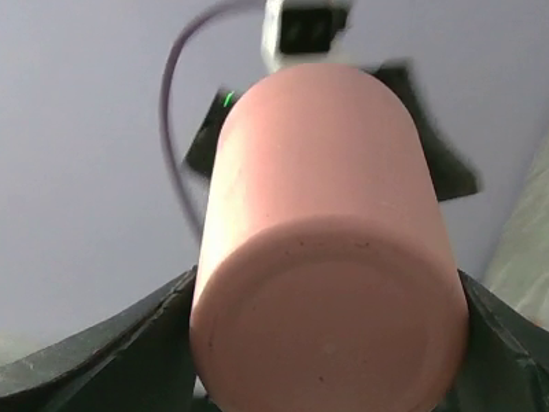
[request] How far off is pixel [482, 4] from whoever took this picture? Report lengths in m. No need to be exact.
[reply] 0.73
[request] Depth reading at pixel [401, 313]? Report lengths in m. No need to be exact.
[reply] 0.11
[request] Tell me the distance from the viewpoint to pixel [109, 246]. Report lengths in m. No need to be exact.
[reply] 0.89
[request] When you look at this picture and think about how far things are from the camera, which would you say is nearer, pixel [55, 382] or pixel [325, 345]?
[reply] pixel [55, 382]
[request] Where along the depth axis is pixel [452, 364], counting from the camera? Report lengths in m. No need to be exact.
[reply] 0.11
